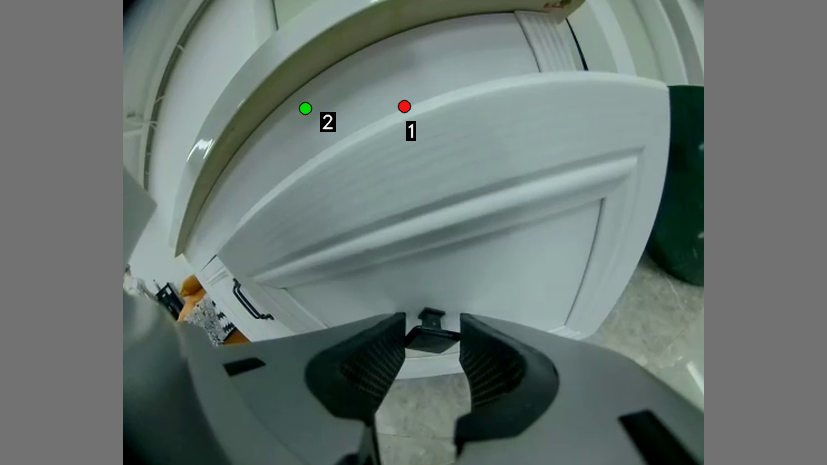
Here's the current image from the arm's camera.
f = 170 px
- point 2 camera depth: 13.2 cm
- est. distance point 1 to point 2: 10.0 cm
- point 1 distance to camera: 12.7 cm
